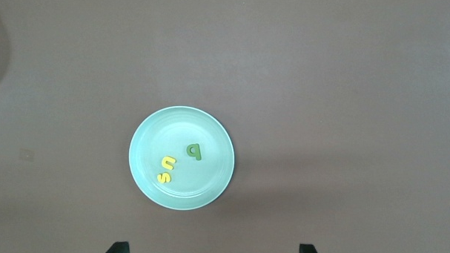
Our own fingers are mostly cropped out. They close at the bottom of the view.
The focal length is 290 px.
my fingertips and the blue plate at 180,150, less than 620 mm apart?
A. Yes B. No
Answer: A
